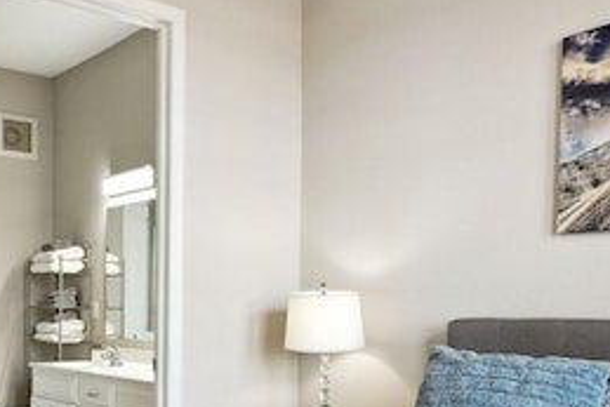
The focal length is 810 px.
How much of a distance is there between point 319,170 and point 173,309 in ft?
3.05

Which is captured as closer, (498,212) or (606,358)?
(606,358)

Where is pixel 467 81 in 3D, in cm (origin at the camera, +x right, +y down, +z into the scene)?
(59, -44, 310)

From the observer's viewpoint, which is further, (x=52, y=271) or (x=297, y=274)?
(x=52, y=271)

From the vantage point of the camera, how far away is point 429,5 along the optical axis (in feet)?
10.8

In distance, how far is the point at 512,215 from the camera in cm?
288

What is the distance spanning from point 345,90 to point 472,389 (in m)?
1.77

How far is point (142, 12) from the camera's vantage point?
329cm

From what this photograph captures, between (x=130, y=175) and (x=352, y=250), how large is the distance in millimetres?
1809

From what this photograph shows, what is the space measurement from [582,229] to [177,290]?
1.57m

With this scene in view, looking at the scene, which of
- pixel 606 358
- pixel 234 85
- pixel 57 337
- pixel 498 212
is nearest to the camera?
pixel 606 358

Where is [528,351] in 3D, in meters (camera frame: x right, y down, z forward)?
(0.73, 0.49, 2.64)

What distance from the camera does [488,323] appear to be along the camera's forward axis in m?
2.80

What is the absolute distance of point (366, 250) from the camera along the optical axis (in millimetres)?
3408

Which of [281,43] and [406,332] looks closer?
[406,332]

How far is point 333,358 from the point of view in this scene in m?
3.51

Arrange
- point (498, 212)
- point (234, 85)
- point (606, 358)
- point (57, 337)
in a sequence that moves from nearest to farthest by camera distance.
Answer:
point (606, 358) < point (498, 212) < point (234, 85) < point (57, 337)

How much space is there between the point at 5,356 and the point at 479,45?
380 centimetres

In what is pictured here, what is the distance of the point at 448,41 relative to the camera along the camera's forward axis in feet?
10.5

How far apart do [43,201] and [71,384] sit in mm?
1711

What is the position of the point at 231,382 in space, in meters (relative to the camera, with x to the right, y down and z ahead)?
(-0.32, 0.78, 3.44)

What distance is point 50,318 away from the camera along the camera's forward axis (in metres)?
5.34

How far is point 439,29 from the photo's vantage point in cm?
324
